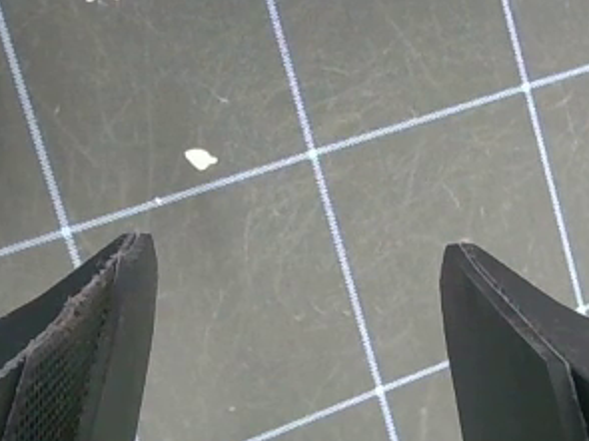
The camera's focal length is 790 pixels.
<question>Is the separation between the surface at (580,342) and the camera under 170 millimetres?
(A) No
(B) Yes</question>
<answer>(B) Yes</answer>
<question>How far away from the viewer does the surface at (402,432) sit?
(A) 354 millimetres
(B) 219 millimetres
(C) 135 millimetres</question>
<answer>(A) 354 millimetres</answer>
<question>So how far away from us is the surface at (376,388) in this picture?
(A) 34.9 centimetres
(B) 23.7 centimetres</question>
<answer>(A) 34.9 centimetres</answer>
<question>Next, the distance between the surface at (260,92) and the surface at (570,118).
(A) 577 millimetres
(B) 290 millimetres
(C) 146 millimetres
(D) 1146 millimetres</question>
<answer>(C) 146 millimetres</answer>
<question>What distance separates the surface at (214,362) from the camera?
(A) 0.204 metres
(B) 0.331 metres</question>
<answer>(B) 0.331 metres</answer>
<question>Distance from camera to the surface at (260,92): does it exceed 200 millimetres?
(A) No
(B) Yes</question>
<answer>(B) Yes</answer>
